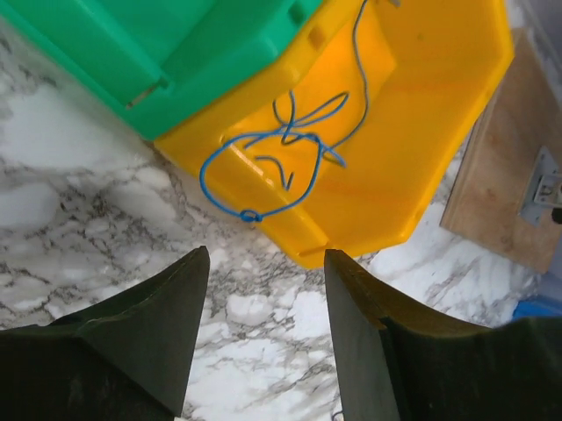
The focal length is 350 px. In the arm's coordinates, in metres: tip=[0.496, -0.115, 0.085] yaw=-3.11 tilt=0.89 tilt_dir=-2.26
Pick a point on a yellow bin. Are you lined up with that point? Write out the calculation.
Yellow bin: pixel (421, 132)
Where the gripper would land if it went straight down: (203, 226)
Offset right in the picture: about 0.117 m
Offset up in the picture: about 0.051 m
Picture right, in the arm's axes = (cos(yaw), sin(yaw)) = (cos(-3.11), sin(-3.11)) = (-1.000, -0.032)
Picture up, in the arm's axes = (-sin(yaw), cos(yaw)) = (0.032, -1.000)
Move = offset right * picture right + offset up * picture up = 0.117 * (-1.000, -0.032) + 0.051 * (0.032, -1.000) = (-0.115, -0.055) m
New position = tip + move = (0.496, -0.115) + (-0.115, -0.055) = (0.381, -0.170) m
Distance to move = sqrt((-0.115)^2 + (-0.055)^2) = 0.127 m
Lined up (within 0.02 m)? 0.127 >= 0.02, so no
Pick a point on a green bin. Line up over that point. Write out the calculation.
Green bin: pixel (176, 45)
Where the gripper would land if it went straight down: (203, 226)
Offset right in the picture: about -0.012 m
Offset up in the picture: about 0.092 m
Picture right, in the arm's axes = (cos(yaw), sin(yaw)) = (cos(-3.11), sin(-3.11)) = (-1.000, -0.032)
Picture up, in the arm's axes = (-sin(yaw), cos(yaw)) = (0.032, -1.000)
Move = offset right * picture right + offset up * picture up = -0.012 * (-1.000, -0.032) + 0.092 * (0.032, -1.000) = (0.015, -0.092) m
New position = tip + move = (0.496, -0.115) + (0.015, -0.092) = (0.511, -0.207) m
Distance to move = sqrt(0.015^2 + (-0.092)^2) = 0.093 m
Lined up before moving (within 0.02 m)? 0.093 >= 0.02, so no
